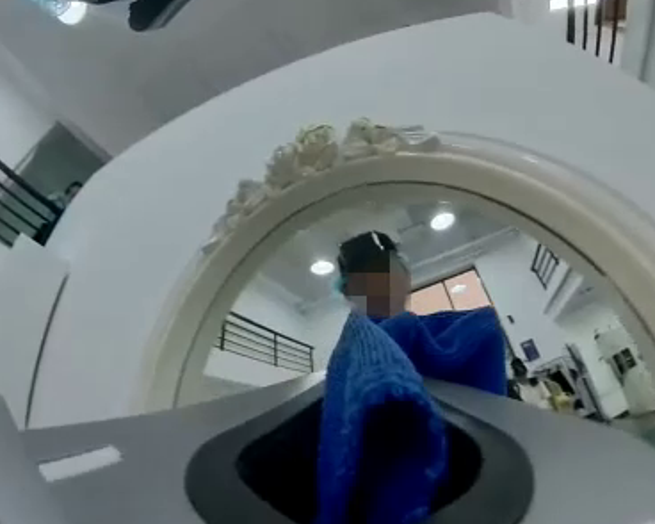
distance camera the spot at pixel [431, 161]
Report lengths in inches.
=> Approximately 9.2 in
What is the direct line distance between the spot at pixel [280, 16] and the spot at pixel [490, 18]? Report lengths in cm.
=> Approximately 341.8 cm
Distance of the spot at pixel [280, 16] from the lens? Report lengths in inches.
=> Approximately 102.8 in
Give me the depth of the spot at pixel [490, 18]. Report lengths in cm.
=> Approximately 43.3 cm
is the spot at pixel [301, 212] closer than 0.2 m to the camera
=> No
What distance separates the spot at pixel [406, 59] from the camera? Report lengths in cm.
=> Approximately 44.7 cm
